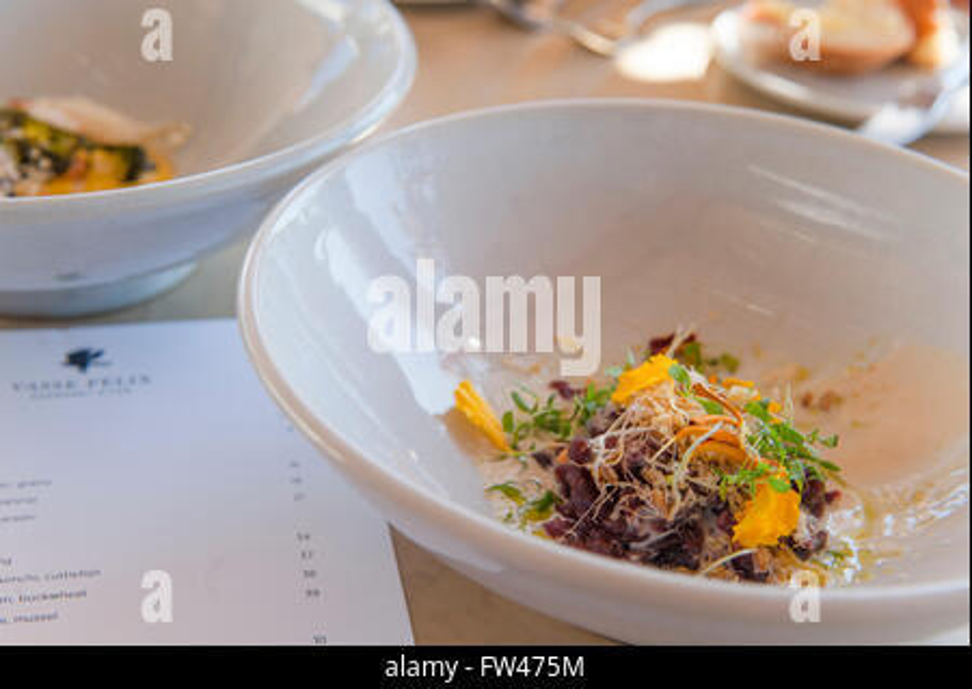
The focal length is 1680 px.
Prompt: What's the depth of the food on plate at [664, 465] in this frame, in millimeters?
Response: 509

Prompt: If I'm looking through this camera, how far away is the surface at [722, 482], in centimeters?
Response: 50.0

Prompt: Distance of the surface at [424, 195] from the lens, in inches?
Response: 23.9

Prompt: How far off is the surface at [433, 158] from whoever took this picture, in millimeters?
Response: 609

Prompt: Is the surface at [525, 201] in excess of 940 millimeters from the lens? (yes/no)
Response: No

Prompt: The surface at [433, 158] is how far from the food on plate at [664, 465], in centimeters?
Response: 16.2

